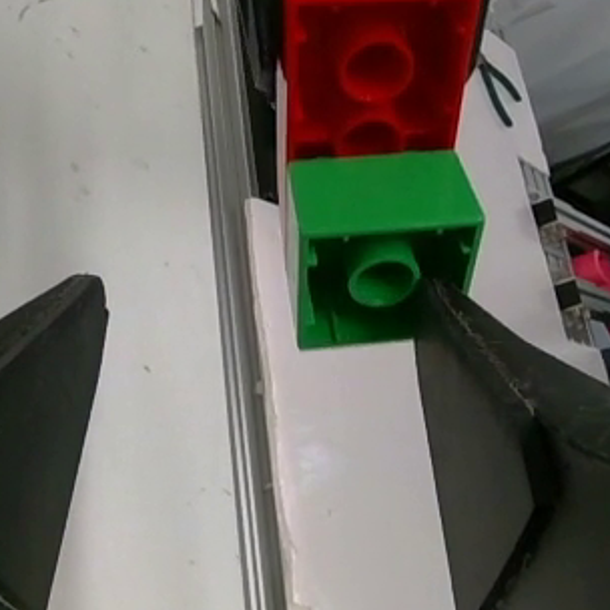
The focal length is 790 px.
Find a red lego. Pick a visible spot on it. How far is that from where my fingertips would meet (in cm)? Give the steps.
Where the fingertips would meet: at (255, 295), depth: about 14.9 cm
Red lego: at (376, 49), depth: about 13.2 cm
Ahead = object depth - fingertip depth = 13.2 - 14.9 = -1.7 cm
Right of the fingertips: about 2.1 cm
Down from the fingertips: about -4.3 cm
Distance = sqrt(ahead^2 + right^2 + down^2) = sqrt((-1.7)^2 + 2.1^2 + (-4.3)^2) = 5.1 cm
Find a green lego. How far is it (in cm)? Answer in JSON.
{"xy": [376, 223], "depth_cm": 13.1}
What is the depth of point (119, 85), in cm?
51.9
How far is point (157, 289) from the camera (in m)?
0.476
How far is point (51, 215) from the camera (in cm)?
43.9
